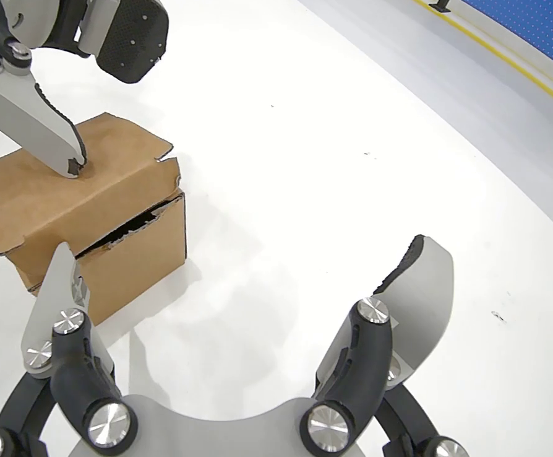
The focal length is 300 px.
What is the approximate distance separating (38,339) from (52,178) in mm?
76

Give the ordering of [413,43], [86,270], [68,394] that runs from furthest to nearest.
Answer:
[413,43]
[86,270]
[68,394]

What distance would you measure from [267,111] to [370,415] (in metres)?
0.310

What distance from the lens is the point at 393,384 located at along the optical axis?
3.27 inches

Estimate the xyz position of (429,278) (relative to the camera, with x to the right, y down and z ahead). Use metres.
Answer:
(0.043, 0.015, 0.090)

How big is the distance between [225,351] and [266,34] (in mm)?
417

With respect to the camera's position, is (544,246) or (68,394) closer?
(68,394)

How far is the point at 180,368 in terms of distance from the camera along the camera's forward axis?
0.181 meters

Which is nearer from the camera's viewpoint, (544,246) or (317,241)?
(317,241)

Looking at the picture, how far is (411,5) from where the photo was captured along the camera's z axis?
239.8 centimetres

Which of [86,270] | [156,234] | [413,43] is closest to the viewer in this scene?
[86,270]

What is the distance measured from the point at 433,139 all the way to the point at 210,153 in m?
0.257

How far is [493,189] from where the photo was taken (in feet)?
1.084

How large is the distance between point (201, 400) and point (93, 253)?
0.111 meters

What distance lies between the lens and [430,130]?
36.3cm

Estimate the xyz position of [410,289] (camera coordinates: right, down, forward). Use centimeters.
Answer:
(3.5, 1.7, 8.6)

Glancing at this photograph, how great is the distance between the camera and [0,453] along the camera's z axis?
55 mm

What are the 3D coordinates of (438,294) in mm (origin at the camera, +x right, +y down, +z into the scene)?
(44, 19, 88)

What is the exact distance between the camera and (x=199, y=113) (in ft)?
0.993

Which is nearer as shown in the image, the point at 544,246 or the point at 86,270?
the point at 86,270

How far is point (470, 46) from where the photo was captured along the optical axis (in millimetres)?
2191

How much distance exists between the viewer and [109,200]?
0.122 m

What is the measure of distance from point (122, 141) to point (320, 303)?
17.1 cm
